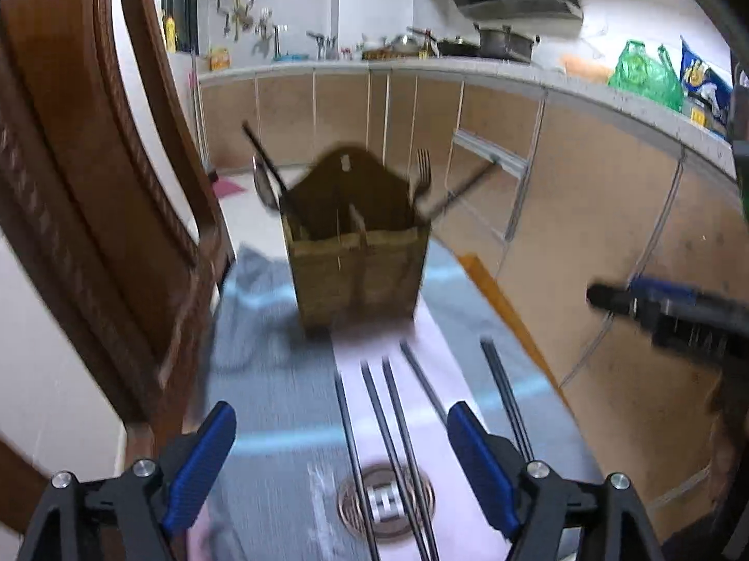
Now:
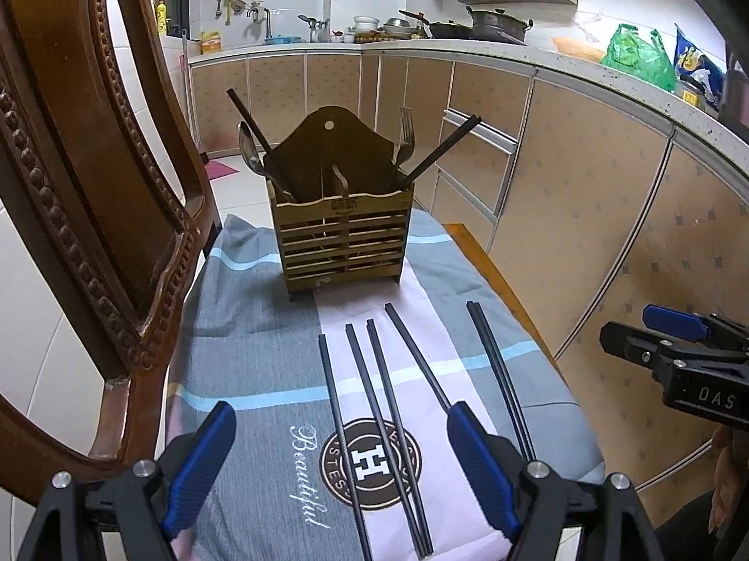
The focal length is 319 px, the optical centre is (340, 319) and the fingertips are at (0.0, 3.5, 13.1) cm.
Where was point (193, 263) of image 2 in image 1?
[207, 300]
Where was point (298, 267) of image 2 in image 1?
[314, 305]
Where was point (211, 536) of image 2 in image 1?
out of view
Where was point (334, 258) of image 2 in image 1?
[349, 296]
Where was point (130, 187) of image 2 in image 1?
[140, 226]
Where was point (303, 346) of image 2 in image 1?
[320, 386]
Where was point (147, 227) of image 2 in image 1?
[158, 263]
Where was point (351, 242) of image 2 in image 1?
[367, 280]
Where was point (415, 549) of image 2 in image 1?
out of view
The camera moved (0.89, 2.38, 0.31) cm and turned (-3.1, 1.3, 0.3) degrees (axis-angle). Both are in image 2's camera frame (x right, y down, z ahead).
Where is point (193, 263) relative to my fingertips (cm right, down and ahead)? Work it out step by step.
Match in image 1: (207, 300)
Lens distortion: too large to triangulate
Depth ~ 31.1 cm
Right of the camera ~ -15.7 cm
Down from the camera ~ -6.0 cm
Offset = (right, down, depth) - fingertips = (-15.7, -6.0, 31.1) - (0.0, 3.5, 13.1) = (-15.7, -9.5, 18.0) cm
Would the fingertips close on that exact spot? no
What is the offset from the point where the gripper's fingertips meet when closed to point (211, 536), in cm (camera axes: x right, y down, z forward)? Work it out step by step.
Match in image 1: out of view, so can't triangulate
Depth ~ 17.9 cm
Right of the camera ~ -9.5 cm
Down from the camera ~ 16.0 cm
Offset = (right, down, depth) - fingertips = (-9.5, 16.0, 17.9) - (0.0, 3.5, 13.1) = (-9.5, 12.5, 4.8) cm
Would the fingertips close on that exact spot? no
